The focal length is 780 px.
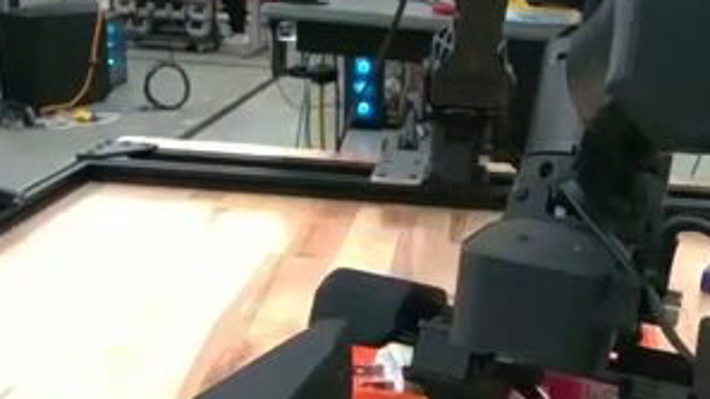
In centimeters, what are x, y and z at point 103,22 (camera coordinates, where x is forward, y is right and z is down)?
(419.0, -127.2, -91.0)

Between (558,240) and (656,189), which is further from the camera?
(656,189)

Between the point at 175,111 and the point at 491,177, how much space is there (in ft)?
11.309

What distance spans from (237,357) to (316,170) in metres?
0.356

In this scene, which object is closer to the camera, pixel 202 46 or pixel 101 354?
pixel 101 354

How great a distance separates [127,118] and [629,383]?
12.956 ft

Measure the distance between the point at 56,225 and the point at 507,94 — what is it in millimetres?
405

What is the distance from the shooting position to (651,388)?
0.257 m

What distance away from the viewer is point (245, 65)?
465.2 centimetres

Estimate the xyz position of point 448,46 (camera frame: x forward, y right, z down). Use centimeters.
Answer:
(67.3, 8.3, -13.4)

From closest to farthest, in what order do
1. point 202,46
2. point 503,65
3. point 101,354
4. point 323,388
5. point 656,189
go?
point 323,388, point 656,189, point 101,354, point 503,65, point 202,46

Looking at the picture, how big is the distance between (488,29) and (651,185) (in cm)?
40.4

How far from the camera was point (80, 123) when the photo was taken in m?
4.140

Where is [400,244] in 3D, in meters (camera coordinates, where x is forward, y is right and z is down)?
(0.657, 0.040, 0.038)

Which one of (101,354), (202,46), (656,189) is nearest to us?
(656,189)

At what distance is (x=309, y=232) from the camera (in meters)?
0.675

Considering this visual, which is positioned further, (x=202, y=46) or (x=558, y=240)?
(x=202, y=46)

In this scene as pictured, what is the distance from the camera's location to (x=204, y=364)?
47.2 centimetres

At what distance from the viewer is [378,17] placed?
997 millimetres

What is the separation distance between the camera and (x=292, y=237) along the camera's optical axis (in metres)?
0.669

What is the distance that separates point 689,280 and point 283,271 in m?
0.322

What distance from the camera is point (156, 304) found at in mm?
544

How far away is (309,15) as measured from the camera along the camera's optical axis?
1.029 meters
